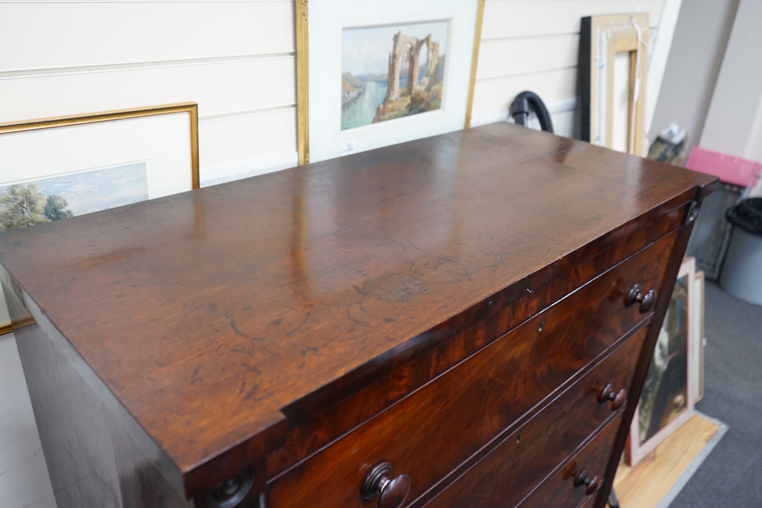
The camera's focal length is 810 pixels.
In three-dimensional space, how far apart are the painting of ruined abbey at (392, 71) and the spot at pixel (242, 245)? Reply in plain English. 2.8 feet or so.
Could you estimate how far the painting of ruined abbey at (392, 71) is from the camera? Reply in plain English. The painting of ruined abbey at (392, 71) sits about 7.5 feet away.
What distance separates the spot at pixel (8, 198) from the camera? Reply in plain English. I'd estimate 5.7 feet.
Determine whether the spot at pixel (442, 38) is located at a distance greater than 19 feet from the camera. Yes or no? No
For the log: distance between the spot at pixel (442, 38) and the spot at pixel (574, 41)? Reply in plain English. 2.4 feet or so.
